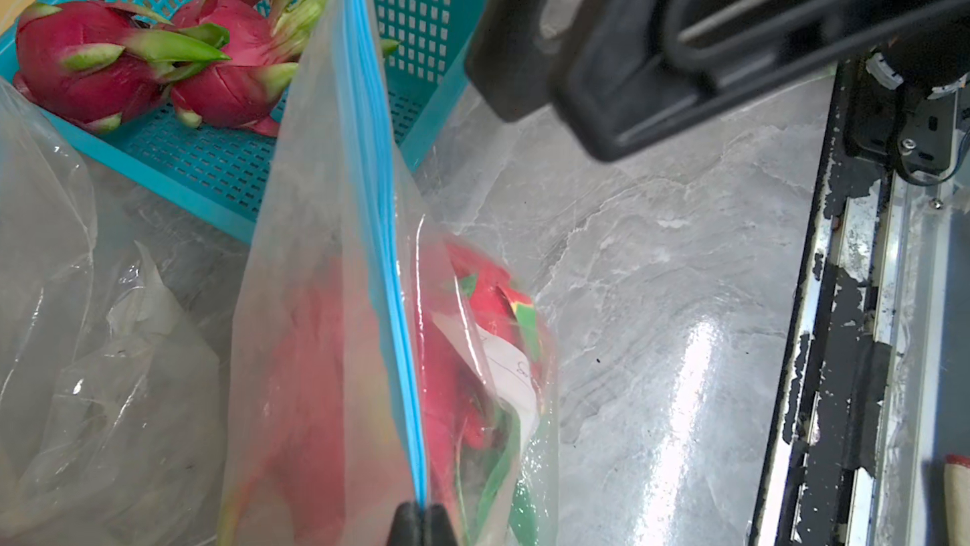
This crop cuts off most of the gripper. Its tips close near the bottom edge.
> Would the gripper have to move left or right to meet the dragon fruit at <98, 64>?
Left.
> Range to the dragon fruit at <98, 64>? Measure in cm.
31.2 centimetres.
